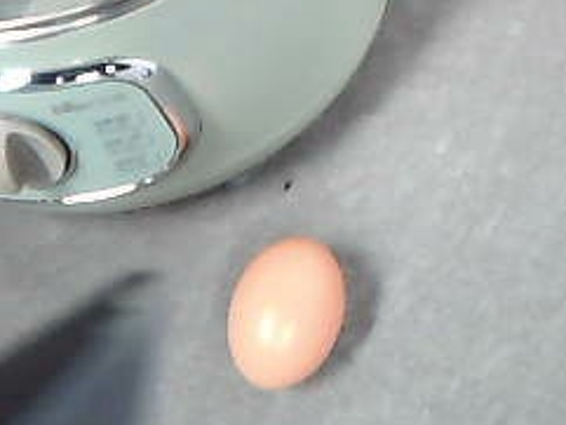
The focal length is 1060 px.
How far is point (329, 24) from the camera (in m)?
0.42
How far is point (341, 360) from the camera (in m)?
0.41
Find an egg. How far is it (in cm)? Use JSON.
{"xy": [290, 292], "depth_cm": 39.2}
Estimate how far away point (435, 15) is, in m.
0.50
